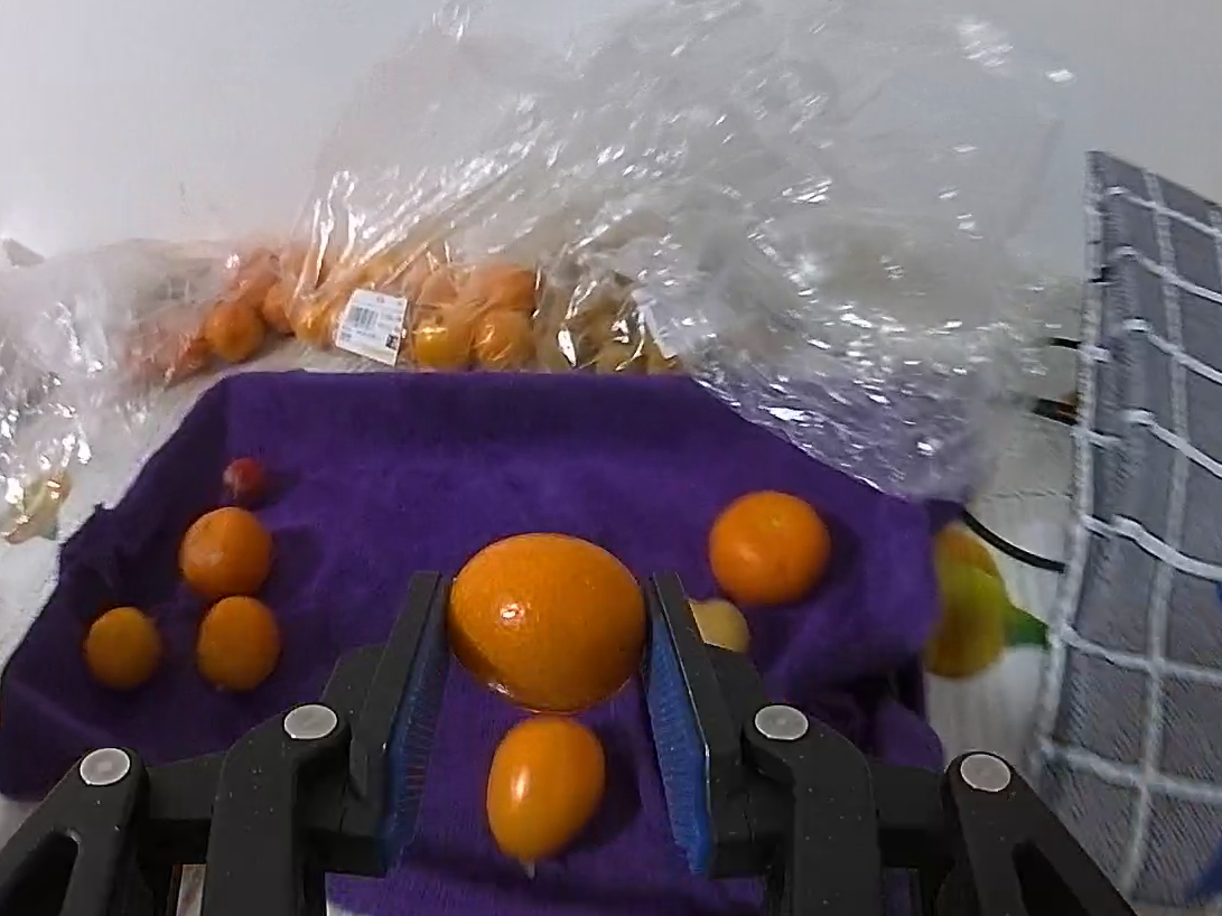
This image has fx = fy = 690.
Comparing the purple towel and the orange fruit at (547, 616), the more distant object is the purple towel.
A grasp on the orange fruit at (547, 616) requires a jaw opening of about 3 centimeters.
